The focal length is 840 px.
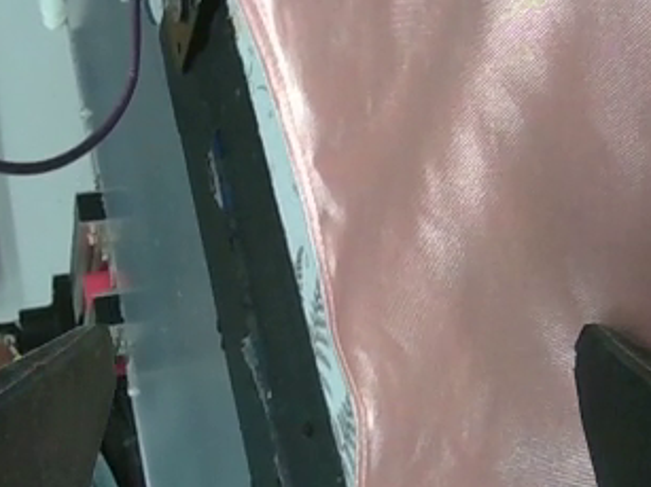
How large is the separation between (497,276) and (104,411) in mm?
81

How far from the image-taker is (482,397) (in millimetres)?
183

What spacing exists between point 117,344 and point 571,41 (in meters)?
0.735

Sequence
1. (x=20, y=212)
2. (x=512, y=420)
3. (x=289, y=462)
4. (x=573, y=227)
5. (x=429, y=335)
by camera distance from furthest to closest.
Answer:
(x=20, y=212), (x=289, y=462), (x=429, y=335), (x=512, y=420), (x=573, y=227)

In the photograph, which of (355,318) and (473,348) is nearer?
(473,348)

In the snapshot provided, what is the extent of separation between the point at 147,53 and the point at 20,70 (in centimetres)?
210.6

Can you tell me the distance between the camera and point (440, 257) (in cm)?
19.2

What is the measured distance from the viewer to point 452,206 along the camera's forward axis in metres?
0.185

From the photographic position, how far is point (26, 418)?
0.365ft

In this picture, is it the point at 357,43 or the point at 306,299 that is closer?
the point at 357,43

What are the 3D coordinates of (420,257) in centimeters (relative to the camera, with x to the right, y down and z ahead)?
(2.3, 0.3, 20.0)

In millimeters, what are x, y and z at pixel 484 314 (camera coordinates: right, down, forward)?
(34, 15, 177)

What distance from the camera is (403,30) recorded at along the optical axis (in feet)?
0.641

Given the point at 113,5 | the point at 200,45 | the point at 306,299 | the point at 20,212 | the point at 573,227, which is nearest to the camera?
the point at 573,227

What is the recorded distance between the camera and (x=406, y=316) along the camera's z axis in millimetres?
209

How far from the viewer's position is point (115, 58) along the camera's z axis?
2.151 feet

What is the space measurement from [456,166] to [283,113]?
10.5 cm

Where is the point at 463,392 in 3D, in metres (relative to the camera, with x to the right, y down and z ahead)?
(0.032, 0.034, 0.190)

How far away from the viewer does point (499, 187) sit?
16.8cm

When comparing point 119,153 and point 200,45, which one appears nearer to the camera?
point 200,45

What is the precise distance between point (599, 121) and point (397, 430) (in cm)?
10.5

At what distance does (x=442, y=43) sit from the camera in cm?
18.1

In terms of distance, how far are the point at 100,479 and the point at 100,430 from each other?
35.58 inches
